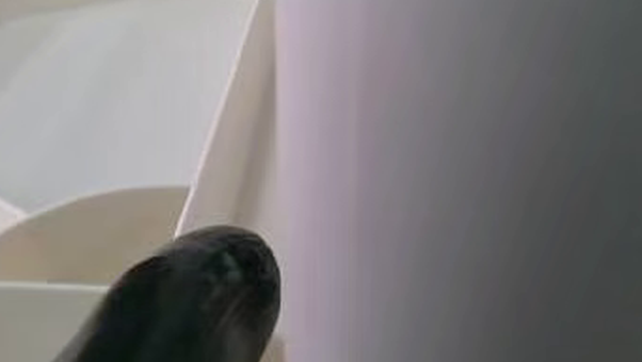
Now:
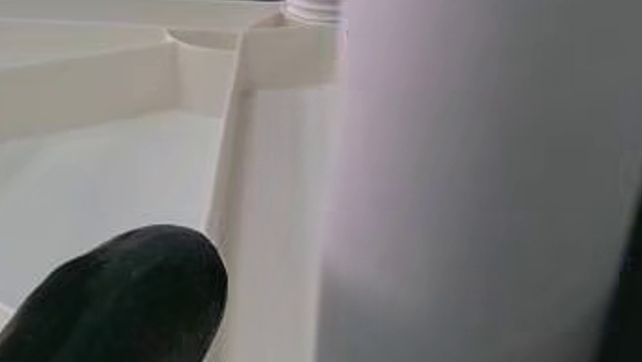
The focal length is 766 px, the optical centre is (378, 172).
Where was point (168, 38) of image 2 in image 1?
out of view
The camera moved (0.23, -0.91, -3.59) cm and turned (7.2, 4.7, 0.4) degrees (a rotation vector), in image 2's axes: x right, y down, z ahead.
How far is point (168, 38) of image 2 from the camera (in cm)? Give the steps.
Match in image 1: out of view, so can't triangulate
Estimated depth ≈ 34.3 cm
